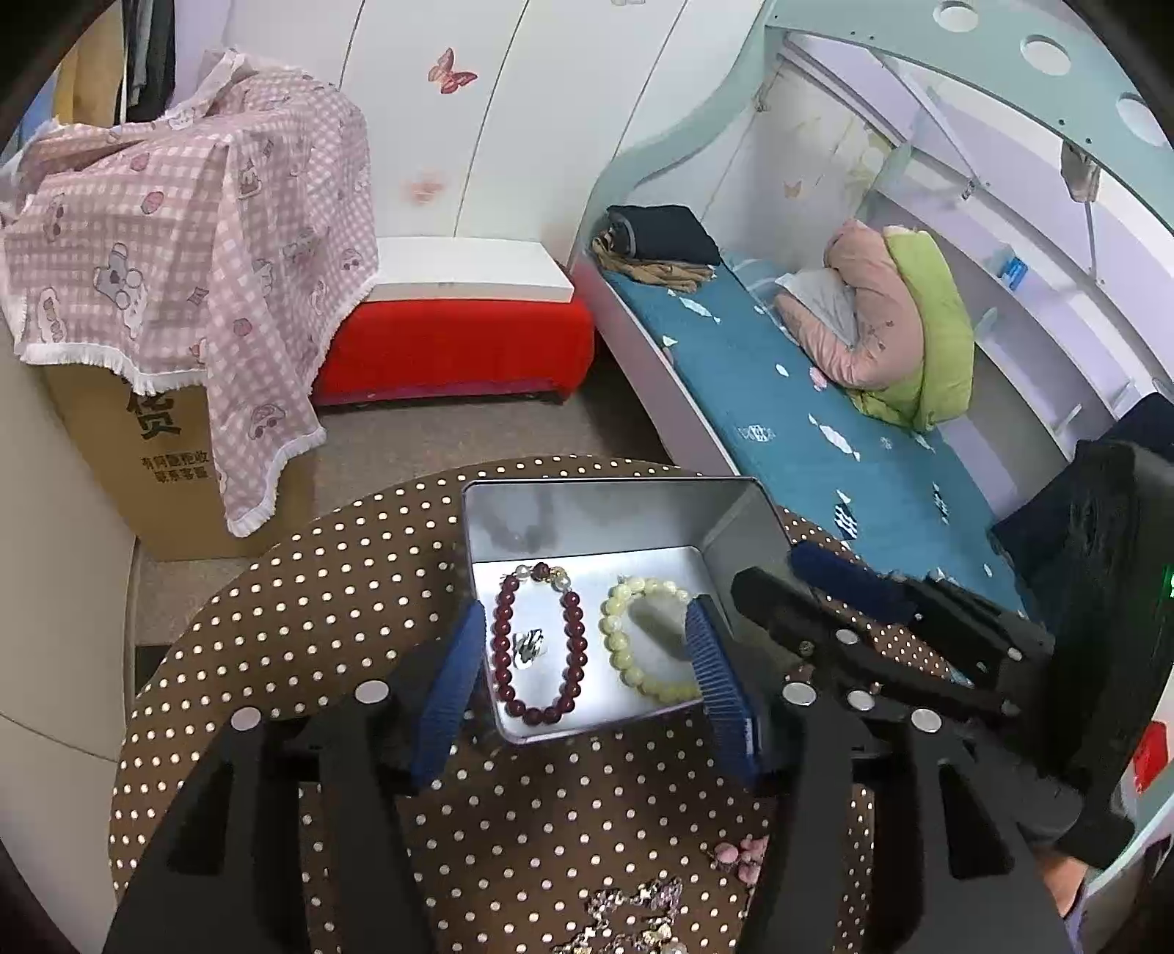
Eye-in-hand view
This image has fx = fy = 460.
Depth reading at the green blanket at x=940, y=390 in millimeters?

1055 millimetres

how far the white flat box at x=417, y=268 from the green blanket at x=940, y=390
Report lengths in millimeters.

1517 millimetres

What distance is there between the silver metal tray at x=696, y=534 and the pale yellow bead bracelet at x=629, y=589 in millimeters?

53 millimetres

